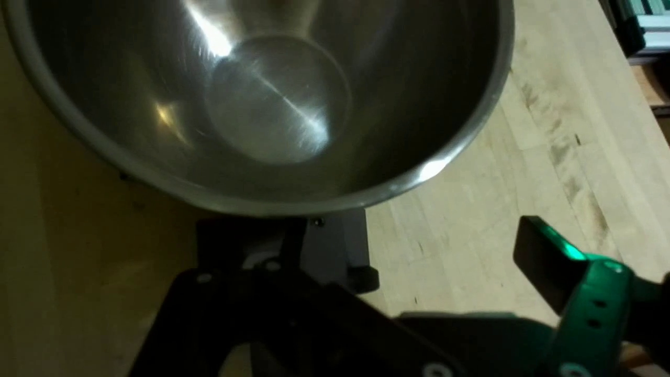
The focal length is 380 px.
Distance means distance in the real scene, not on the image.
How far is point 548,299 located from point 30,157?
11.31 inches

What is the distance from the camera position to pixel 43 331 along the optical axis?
21.6 cm

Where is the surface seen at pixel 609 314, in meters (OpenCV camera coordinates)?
(0.062, 0.028, 0.088)

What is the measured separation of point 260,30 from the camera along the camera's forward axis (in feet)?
0.842

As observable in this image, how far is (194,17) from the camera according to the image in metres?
0.234

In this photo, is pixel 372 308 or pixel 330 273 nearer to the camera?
pixel 372 308

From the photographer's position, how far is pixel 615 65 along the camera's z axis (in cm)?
33.5

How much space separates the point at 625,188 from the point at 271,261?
313 millimetres

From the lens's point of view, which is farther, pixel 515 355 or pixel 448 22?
pixel 448 22

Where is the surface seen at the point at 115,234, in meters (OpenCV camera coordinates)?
(-0.135, 0.027, 0.234)

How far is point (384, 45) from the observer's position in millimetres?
234

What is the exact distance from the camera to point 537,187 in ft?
0.964

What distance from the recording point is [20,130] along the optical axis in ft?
0.784

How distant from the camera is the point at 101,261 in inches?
9.04

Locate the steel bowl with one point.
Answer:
(277, 181)

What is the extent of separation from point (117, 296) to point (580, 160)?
0.343 m

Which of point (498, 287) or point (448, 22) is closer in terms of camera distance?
point (448, 22)

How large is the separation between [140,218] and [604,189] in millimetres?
339
